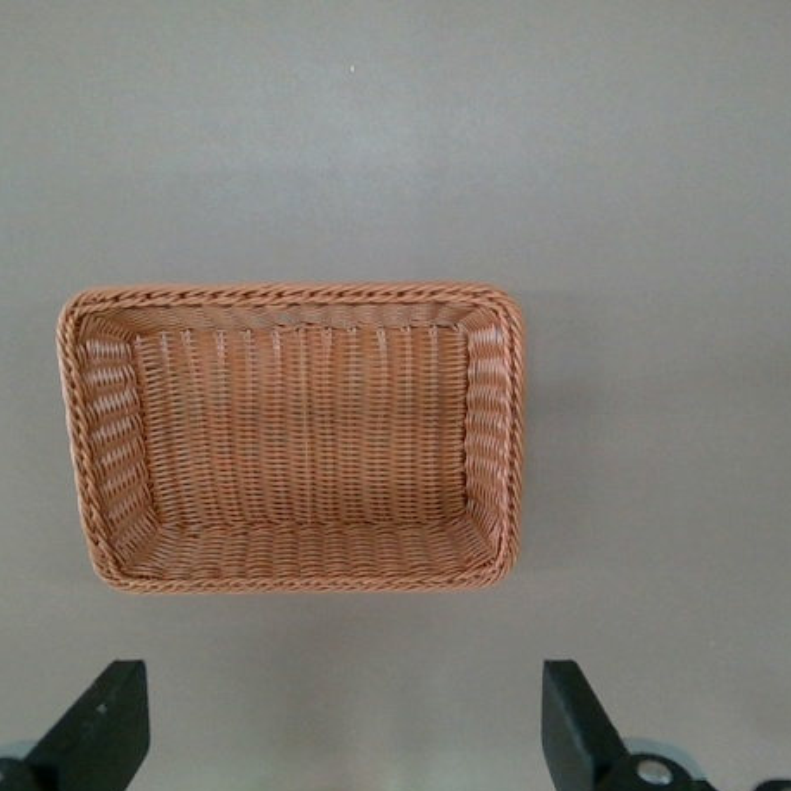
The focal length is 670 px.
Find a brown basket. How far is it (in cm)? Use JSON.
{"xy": [273, 436], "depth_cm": 56.2}
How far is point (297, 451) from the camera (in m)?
0.566
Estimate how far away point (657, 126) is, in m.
0.514
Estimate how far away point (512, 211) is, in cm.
52.7
